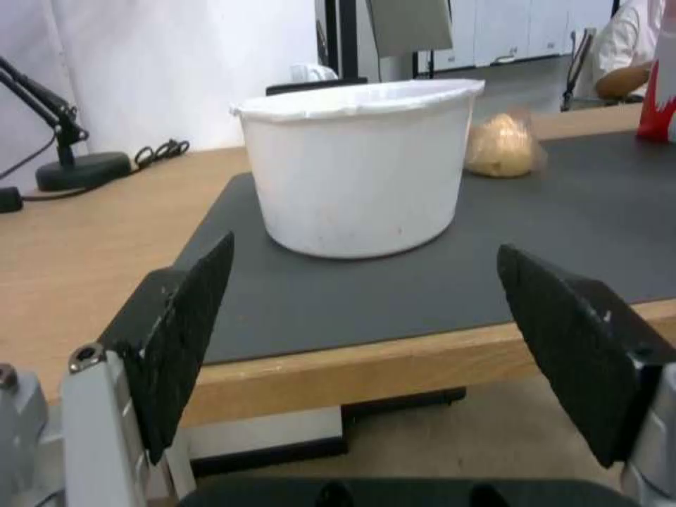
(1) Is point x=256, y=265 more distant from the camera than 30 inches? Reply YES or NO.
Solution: NO
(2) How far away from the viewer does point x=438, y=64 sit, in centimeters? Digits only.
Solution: 268.6
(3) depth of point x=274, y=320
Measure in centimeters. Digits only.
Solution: 22.7
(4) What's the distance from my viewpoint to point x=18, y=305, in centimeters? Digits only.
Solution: 27.2
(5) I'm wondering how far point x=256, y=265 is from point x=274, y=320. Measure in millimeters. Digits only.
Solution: 74
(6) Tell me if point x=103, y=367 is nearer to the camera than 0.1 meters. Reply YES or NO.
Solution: YES
